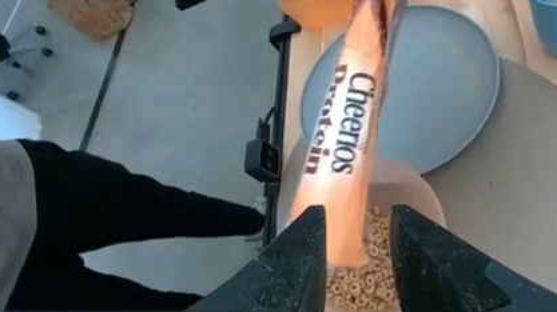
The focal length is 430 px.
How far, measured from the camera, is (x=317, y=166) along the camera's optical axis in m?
0.233

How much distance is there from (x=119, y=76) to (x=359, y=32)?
265.1cm

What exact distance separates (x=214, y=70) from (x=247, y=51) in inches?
8.01

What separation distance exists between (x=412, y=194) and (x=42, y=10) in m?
4.023

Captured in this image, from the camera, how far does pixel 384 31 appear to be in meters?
0.234

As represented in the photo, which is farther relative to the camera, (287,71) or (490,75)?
(287,71)

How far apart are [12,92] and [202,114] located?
1.941 m

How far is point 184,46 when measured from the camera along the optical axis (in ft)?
8.062

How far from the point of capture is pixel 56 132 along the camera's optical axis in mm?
2736

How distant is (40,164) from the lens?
821mm

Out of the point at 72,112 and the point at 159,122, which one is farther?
the point at 72,112

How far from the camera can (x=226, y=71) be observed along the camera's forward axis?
2.166 meters

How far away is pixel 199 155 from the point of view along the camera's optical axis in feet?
6.559

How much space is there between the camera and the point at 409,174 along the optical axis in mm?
439

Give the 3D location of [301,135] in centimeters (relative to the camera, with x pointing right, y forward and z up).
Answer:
(3.3, 61.3, 2.9)

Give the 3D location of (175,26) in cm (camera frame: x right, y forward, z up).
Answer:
(-60.2, 260.9, 77.2)

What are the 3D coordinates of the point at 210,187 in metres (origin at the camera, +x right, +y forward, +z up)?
(-0.283, 1.875, -0.132)

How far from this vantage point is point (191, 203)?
1.124 m

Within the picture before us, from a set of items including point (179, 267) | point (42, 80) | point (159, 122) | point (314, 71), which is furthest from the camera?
point (42, 80)

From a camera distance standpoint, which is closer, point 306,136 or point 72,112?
point 306,136

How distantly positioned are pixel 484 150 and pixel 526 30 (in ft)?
0.561

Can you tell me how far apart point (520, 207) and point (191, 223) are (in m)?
0.848

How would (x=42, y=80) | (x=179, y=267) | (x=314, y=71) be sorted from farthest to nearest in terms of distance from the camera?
(x=42, y=80) > (x=179, y=267) > (x=314, y=71)
